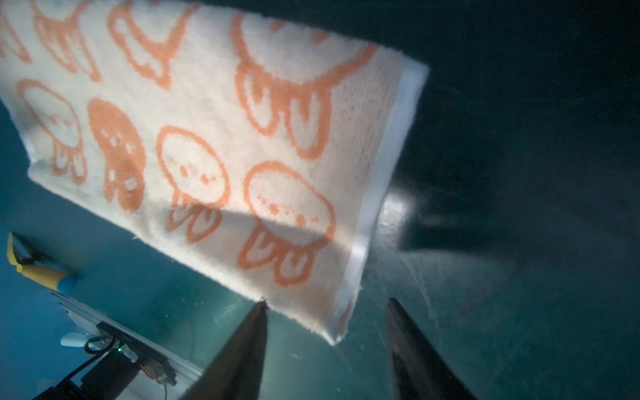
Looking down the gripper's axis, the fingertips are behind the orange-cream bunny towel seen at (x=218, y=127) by 3 centimetres.
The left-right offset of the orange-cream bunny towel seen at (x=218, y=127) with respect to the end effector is 4 centimetres left.
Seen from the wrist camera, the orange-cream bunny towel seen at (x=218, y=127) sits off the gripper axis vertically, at 7 centimetres up.
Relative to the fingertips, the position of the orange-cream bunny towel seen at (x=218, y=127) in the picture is higher.
